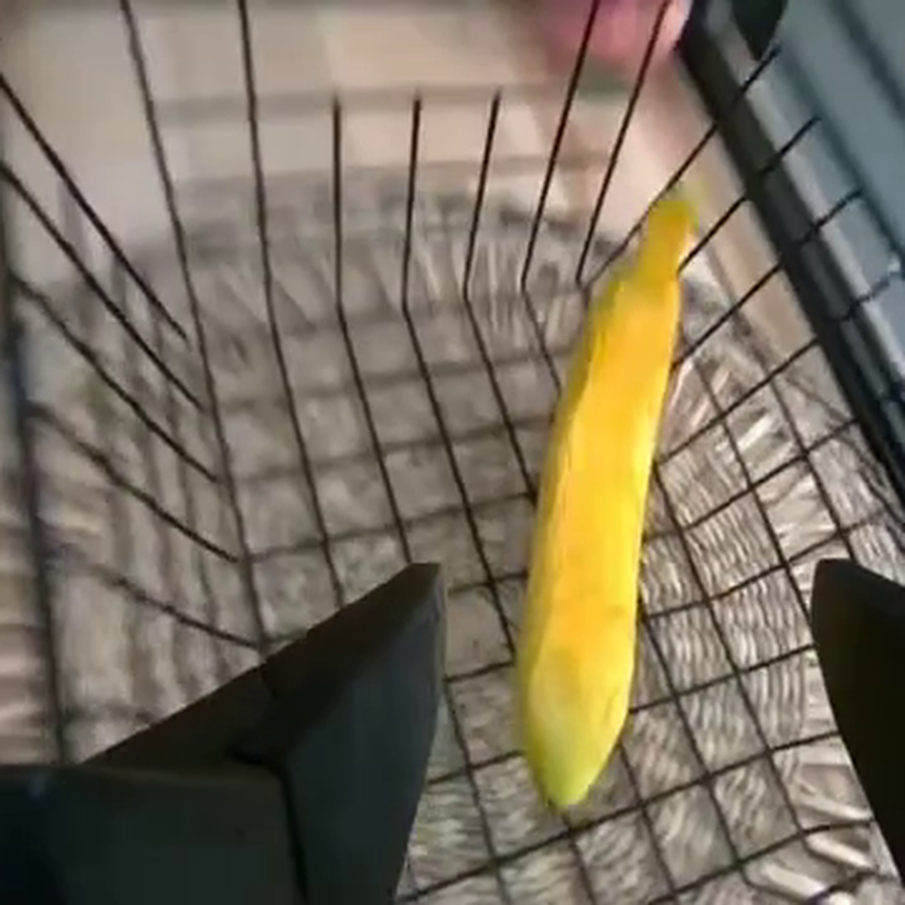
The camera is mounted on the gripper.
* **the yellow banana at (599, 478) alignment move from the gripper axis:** 0.1 cm left and 3.4 cm down
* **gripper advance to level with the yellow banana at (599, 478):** 12.1 cm
